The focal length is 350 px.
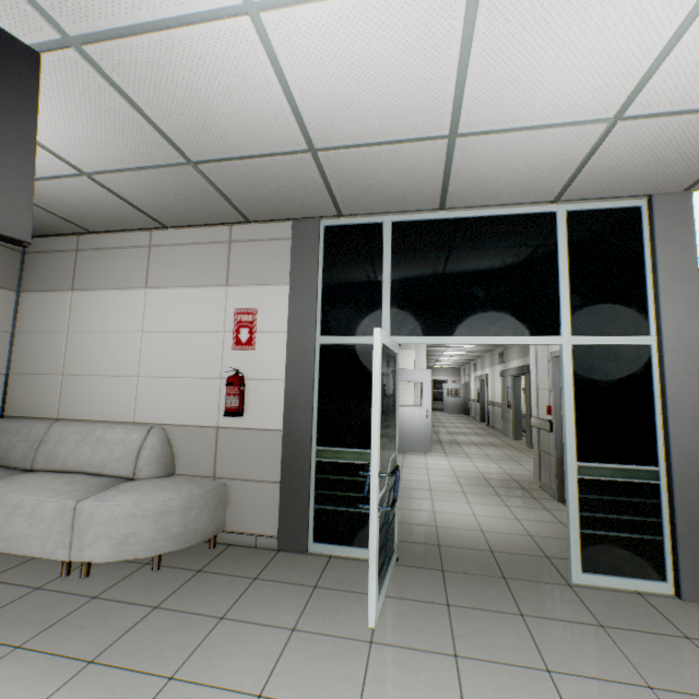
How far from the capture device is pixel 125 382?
12.7 feet

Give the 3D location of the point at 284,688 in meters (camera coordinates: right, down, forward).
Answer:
(-0.34, 1.75, 1.80)

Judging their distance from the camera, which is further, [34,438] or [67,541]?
[34,438]

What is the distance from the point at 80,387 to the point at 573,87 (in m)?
5.15

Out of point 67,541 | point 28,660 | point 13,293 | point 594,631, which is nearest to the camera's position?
point 28,660

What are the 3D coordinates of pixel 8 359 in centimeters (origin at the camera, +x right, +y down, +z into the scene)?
(-406, 12, 416)

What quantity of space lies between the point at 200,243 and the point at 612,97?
371 centimetres

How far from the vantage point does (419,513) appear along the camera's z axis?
14.4 feet

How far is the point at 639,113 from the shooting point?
2168mm

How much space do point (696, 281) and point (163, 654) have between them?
15.3 ft

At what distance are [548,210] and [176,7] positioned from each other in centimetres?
314

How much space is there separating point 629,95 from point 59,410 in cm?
576

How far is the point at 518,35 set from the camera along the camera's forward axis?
1.72 metres

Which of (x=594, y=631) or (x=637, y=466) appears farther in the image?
(x=637, y=466)

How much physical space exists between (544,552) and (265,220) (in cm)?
438

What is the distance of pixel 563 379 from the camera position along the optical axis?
121 inches

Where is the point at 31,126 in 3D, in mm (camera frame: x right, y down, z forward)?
(-1243, -872, 1364)

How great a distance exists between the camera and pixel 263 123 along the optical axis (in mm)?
2342

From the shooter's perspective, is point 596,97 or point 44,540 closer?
point 596,97

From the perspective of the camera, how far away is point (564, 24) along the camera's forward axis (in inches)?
65.4

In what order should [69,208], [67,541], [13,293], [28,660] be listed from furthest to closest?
[13,293]
[69,208]
[67,541]
[28,660]

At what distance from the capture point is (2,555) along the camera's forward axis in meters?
3.08

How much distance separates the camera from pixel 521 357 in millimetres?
10891
